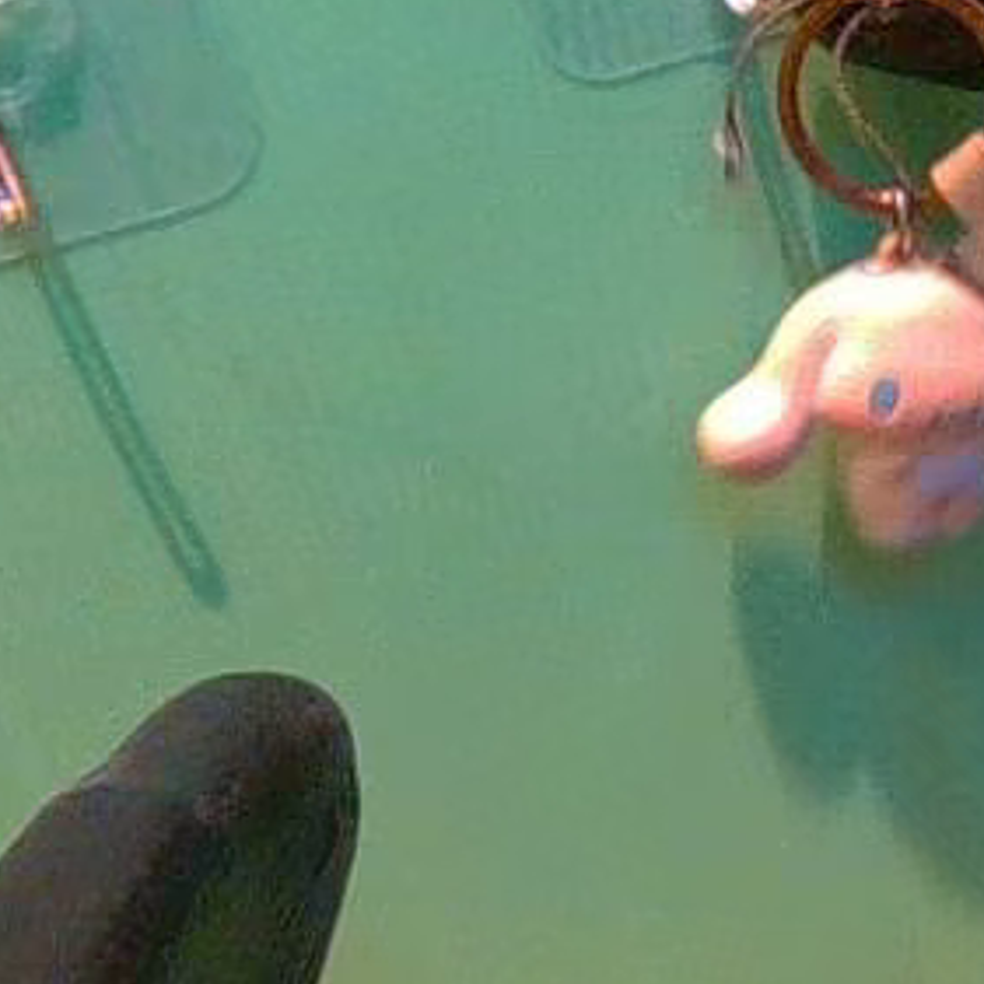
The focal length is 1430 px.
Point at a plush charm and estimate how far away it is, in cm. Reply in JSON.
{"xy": [891, 358], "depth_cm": 17.1}
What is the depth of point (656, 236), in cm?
18.5
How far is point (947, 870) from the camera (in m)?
0.252
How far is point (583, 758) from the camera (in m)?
0.215
